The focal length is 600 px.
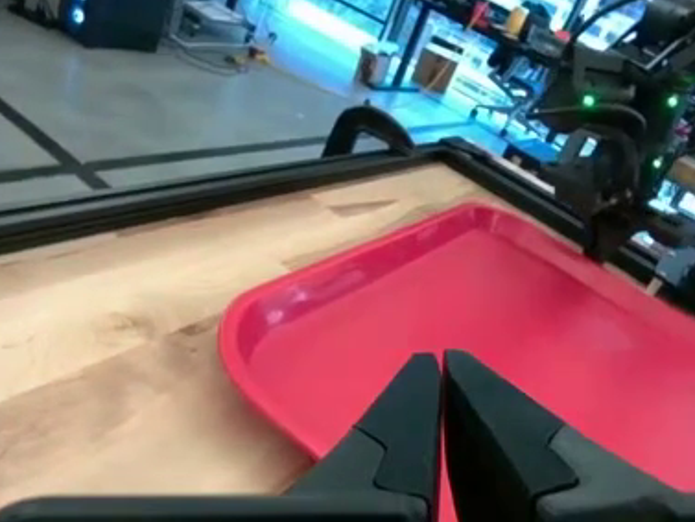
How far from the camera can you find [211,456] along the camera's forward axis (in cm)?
26.1

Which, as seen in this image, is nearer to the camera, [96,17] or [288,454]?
[288,454]

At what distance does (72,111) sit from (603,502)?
2.50m

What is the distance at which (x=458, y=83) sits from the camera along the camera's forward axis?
157.27 inches

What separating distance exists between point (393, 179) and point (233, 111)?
235.7 cm

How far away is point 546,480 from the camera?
5.9 cm

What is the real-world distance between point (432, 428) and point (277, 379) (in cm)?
25.1

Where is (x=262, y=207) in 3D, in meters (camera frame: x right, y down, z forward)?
(-0.066, -0.042, 0.478)

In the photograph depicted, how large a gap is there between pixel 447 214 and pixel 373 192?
8.1cm

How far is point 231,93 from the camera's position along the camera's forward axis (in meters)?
3.06

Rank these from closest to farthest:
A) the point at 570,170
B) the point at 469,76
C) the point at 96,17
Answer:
the point at 570,170 → the point at 96,17 → the point at 469,76

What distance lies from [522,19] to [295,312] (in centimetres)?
354.8

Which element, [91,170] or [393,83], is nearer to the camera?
[91,170]

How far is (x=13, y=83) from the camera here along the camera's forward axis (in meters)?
2.27

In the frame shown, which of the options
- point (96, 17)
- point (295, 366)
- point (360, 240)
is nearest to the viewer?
point (295, 366)

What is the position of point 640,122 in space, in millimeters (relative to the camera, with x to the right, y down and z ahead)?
(255, -120, 505)

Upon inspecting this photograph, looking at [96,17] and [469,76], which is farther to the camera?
[469,76]

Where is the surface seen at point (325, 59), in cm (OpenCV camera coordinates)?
(-14.0, -131.6, 396.0)

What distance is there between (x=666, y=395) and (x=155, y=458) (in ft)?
1.26

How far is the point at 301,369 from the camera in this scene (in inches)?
12.91

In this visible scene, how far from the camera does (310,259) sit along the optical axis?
440 mm

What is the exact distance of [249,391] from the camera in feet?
0.90

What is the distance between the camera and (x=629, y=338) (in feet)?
1.68
